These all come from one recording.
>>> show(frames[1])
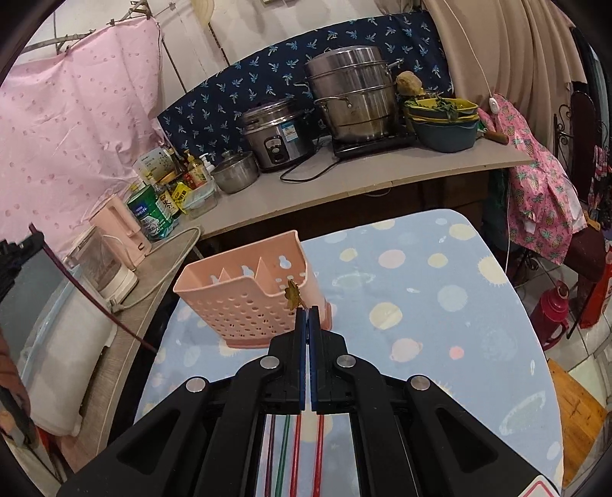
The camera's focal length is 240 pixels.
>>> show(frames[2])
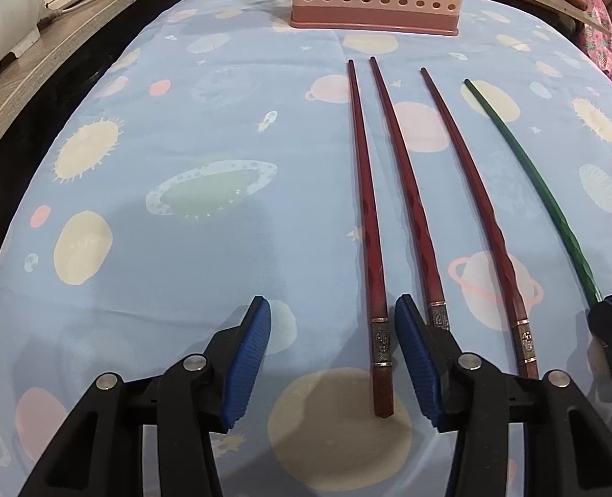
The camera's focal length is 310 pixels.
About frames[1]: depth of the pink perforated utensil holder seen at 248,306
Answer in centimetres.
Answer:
28.6cm.
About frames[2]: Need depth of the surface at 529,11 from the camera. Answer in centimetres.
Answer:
47.3cm.
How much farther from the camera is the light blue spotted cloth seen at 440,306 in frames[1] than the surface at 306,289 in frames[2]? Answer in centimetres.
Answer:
15.5cm.
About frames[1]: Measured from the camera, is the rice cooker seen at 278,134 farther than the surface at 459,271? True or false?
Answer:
True.
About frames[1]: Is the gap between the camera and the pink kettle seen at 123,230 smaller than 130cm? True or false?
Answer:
True.
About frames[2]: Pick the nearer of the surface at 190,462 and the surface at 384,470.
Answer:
The surface at 190,462.
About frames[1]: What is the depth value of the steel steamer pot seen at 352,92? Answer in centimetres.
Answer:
56.0cm.
